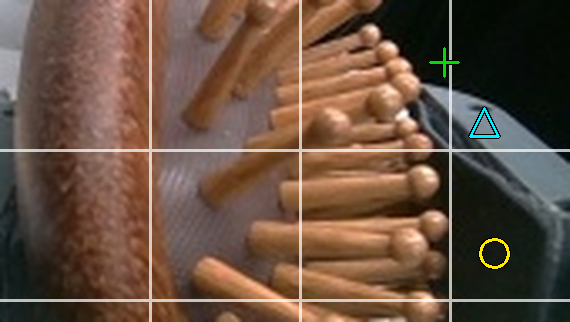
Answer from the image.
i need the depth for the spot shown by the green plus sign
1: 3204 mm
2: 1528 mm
2
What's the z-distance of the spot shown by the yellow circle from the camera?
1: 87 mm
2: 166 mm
1
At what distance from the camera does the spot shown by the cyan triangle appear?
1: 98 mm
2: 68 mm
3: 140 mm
1
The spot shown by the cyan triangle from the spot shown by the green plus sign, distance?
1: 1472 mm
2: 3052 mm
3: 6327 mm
1
